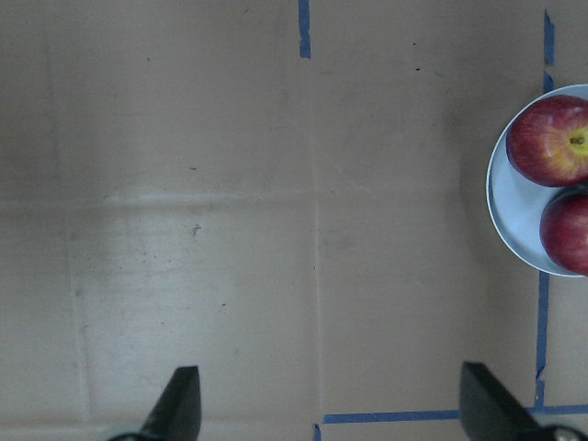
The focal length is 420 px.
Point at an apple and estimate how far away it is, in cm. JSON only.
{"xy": [548, 135], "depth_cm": 35.3}
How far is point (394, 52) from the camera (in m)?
0.41
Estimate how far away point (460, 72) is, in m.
0.41
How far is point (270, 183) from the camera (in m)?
0.42
